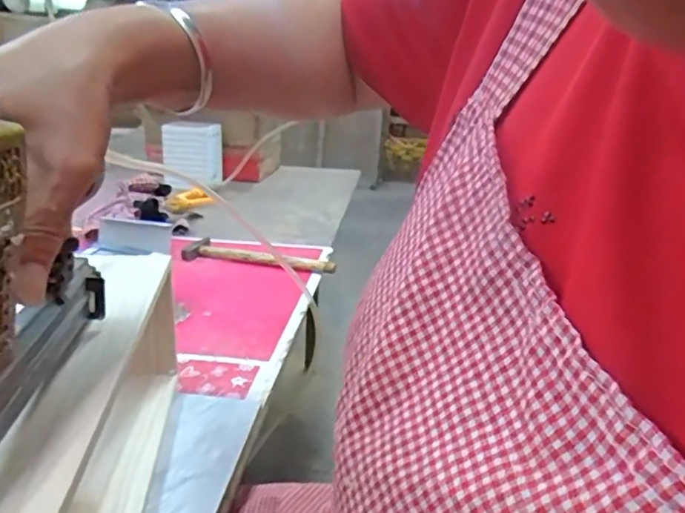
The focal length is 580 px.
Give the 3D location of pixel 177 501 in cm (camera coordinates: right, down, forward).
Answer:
(-11.8, 17.5, 41.5)

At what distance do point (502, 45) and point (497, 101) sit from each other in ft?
0.096

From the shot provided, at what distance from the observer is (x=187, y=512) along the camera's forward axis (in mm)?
406

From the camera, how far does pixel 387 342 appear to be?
0.212 m

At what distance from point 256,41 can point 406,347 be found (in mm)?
240

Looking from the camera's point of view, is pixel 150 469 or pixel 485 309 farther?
pixel 150 469

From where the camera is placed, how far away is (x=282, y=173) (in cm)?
162.9

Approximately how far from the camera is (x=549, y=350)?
0.159 metres

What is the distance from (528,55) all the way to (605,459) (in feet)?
0.508

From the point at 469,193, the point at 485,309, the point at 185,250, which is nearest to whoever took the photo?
the point at 485,309

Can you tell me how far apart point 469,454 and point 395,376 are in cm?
4.6

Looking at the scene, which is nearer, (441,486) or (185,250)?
(441,486)

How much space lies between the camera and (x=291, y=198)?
1319mm

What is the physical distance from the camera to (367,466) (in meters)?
0.196

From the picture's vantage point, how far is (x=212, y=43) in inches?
13.41

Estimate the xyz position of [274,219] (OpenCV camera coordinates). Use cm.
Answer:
(-13.5, -7.3, 115.8)

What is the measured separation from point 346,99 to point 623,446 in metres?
0.333

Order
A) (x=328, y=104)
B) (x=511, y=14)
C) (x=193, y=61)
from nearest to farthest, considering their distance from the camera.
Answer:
(x=511, y=14) < (x=193, y=61) < (x=328, y=104)

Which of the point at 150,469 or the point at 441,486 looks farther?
the point at 150,469

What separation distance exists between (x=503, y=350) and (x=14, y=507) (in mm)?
207

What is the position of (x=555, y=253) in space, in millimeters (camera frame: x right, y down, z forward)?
(63, -1, 172)

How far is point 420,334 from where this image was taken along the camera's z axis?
0.208m

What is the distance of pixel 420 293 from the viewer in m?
0.212
